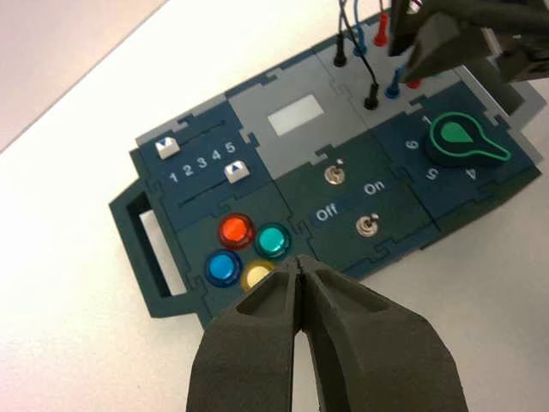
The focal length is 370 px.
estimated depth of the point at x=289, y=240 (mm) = 315
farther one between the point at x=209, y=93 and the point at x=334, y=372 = point at x=209, y=93
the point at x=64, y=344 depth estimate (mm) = 386
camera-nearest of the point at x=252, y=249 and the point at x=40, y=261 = point at x=252, y=249
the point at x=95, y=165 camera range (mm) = 449
